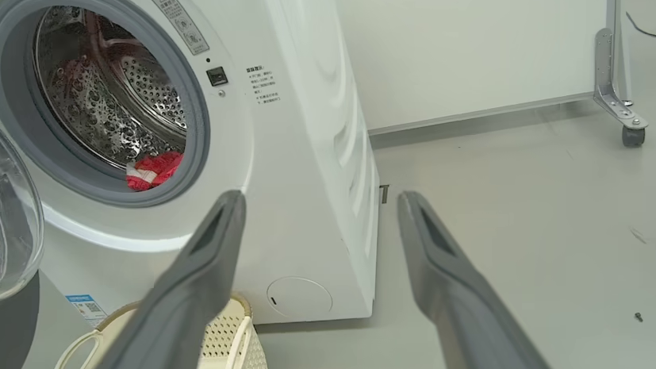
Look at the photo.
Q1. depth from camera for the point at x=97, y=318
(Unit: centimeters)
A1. 75.8cm

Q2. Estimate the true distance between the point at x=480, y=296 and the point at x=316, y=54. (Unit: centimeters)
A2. 54.9cm

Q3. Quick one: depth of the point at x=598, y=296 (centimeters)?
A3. 62.8cm

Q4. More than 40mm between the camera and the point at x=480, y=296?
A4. yes

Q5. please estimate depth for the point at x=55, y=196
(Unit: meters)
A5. 0.619m

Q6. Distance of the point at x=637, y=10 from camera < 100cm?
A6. no

